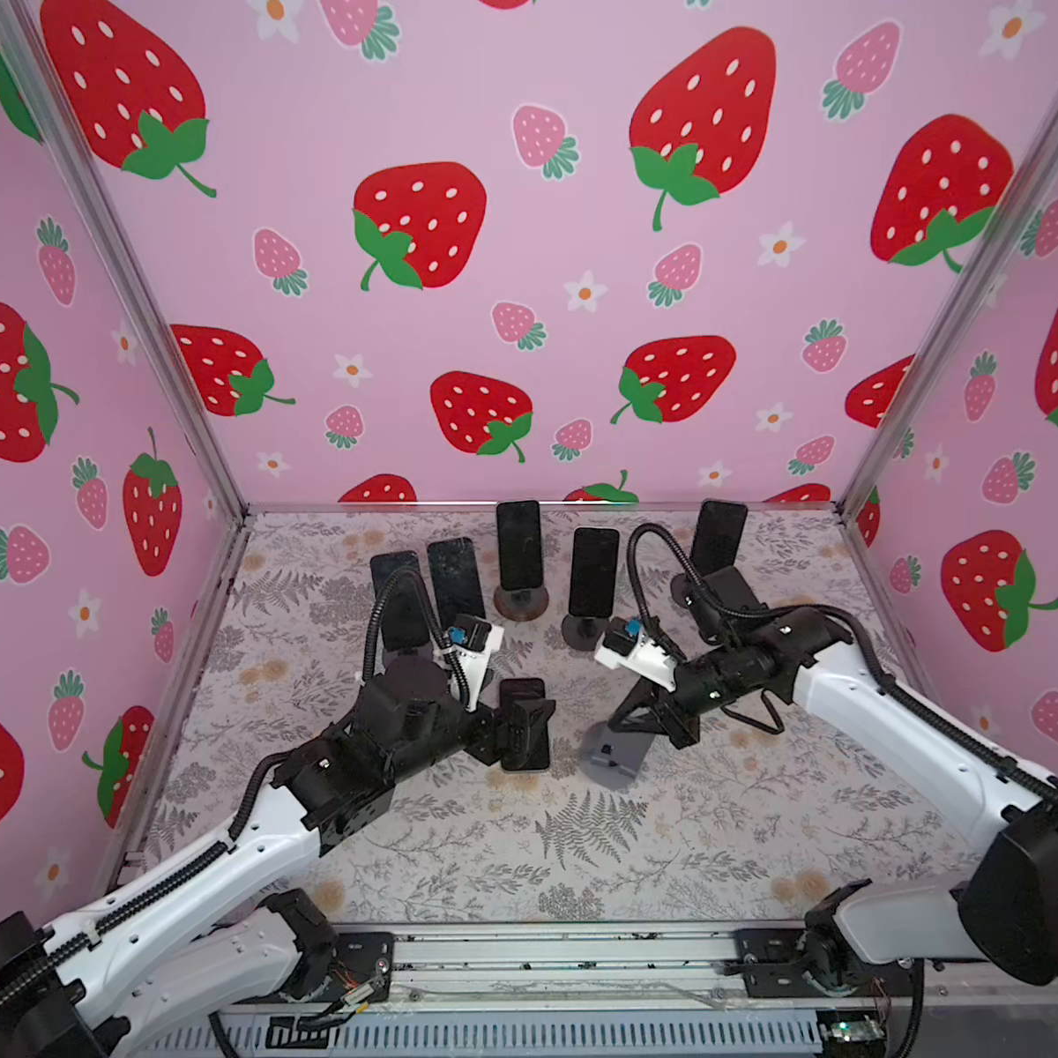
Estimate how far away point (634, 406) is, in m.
1.10
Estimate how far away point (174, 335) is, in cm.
98.9
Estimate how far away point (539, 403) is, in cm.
110.5
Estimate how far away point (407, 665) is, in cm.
58.4
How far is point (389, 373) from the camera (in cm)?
106.4
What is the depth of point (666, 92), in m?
0.76
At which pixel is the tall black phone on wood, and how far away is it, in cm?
(520, 553), 100.8 cm
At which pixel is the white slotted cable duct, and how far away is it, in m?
(793, 1035), 0.717 m
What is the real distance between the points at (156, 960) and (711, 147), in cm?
100.8
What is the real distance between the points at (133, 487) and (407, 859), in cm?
66.0
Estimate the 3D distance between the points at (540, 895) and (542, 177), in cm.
91.6
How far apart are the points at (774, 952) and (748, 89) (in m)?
1.02
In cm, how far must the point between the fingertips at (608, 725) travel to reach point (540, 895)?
24.1
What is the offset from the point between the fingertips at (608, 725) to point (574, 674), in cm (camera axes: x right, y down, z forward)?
-1.7, -2.0, 24.1
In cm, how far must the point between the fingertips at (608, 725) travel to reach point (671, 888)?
24.2
